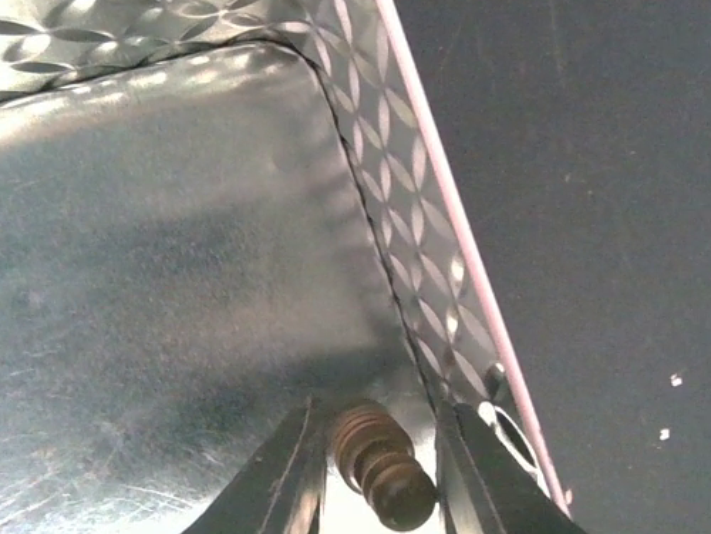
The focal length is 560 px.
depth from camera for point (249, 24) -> 10.5 centimeters
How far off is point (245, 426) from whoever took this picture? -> 11.5 centimeters
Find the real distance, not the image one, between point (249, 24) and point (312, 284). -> 5.3 centimeters
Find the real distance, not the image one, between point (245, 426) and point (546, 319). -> 7.3 centimeters
